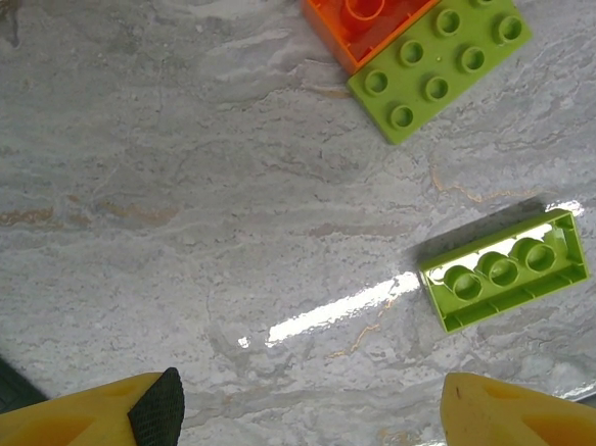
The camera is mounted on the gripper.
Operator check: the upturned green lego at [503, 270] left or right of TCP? right
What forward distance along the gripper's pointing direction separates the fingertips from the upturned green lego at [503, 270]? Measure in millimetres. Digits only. 82
